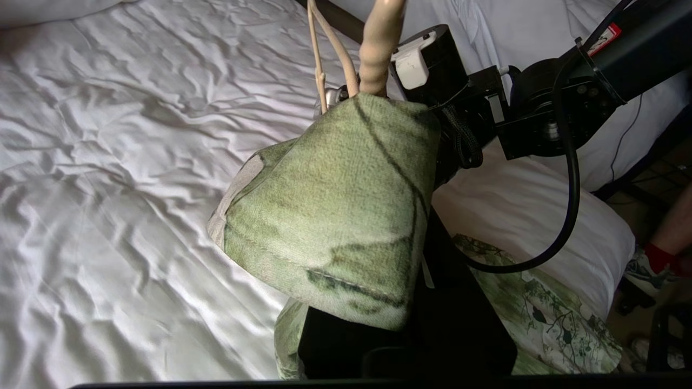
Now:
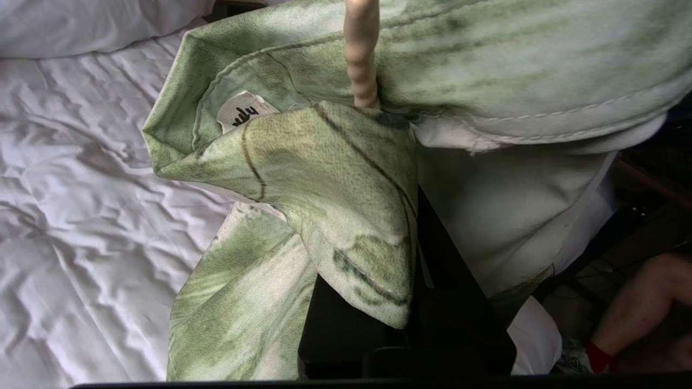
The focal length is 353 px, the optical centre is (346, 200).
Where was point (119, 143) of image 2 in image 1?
[173, 95]
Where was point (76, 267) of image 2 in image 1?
[171, 216]
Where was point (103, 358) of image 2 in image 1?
[217, 291]
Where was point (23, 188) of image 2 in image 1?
[103, 149]
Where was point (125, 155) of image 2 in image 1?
[182, 106]
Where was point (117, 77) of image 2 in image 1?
[151, 27]
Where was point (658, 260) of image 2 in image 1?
out of view
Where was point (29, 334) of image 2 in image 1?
[151, 276]
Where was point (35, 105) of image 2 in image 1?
[86, 67]
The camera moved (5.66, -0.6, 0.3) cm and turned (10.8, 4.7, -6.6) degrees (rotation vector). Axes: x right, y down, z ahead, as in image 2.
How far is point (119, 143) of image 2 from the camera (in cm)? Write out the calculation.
Match in image 1: (173, 95)
Lens distortion: small
With the camera's turn undone = (173, 95) rotated by (-10.8, -4.7, 6.6) degrees = (154, 141)
Parallax in x = 154 − 119 = 35 px
Pixels from centre = 154 − 346 = -192 px
Depth = (focal length × move right − pixels from centre × move ahead) / parallax = (353 × 5.66 − (-192) × 0.3) / 35 = (1997.98 − (-57.6)) / 35 = 2055.58 / 35 = 58.7 cm
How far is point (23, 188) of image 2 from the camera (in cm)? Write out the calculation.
Match in image 1: (103, 149)
Lens distortion: small
With the camera's turn undone = (103, 149) rotated by (-10.8, -4.7, 6.6) degrees = (67, 184)
Parallax in x = 67 − 23 = 44 px
Pixels from centre = 67 − 346 = -279 px
Depth = (focal length × move right − pixels from centre × move ahead) / parallax = (353 × 5.66 − (-279) × 0.3) / 44 = (1997.98 − (-83.7)) / 44 = 2081.68 / 44 = 47.3 cm
